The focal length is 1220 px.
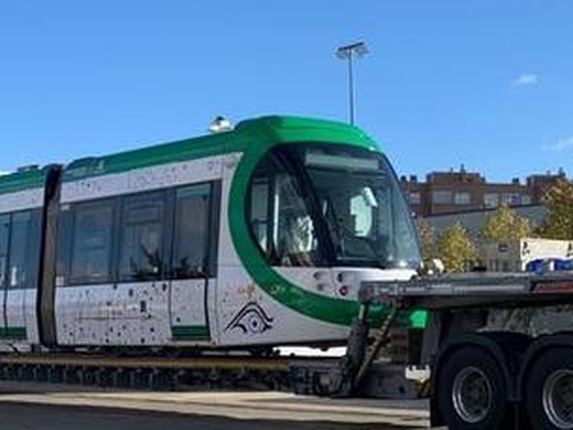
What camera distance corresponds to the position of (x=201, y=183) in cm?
1646

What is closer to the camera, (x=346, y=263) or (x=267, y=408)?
(x=346, y=263)

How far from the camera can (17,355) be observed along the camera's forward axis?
21.1 metres

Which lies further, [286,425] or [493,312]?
[286,425]

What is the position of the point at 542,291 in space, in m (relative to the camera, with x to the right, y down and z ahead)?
(2.71, 0.82, 12.75)

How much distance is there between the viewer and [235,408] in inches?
857

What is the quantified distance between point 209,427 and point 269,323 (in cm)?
282

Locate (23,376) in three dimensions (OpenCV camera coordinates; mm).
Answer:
(-4358, 2717, 21191)

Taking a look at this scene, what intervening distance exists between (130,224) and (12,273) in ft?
13.2

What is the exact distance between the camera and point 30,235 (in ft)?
67.6

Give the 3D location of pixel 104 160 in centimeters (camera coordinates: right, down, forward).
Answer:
(-272, -82, 1904)

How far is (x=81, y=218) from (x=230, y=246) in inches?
163

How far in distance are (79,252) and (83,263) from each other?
0.21m

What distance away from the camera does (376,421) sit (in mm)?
17674

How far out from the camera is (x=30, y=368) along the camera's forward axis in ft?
68.4

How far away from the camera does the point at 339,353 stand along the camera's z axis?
50.3 feet

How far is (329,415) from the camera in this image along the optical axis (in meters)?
19.2

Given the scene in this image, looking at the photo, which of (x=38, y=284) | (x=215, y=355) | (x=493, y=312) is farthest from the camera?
(x=38, y=284)

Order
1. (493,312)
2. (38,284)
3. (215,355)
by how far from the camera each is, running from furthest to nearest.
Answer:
1. (38,284)
2. (215,355)
3. (493,312)

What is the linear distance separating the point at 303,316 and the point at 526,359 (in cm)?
327

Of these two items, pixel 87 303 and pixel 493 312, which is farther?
pixel 87 303

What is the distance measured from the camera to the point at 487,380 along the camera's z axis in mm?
13495

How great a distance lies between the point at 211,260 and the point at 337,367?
245 cm
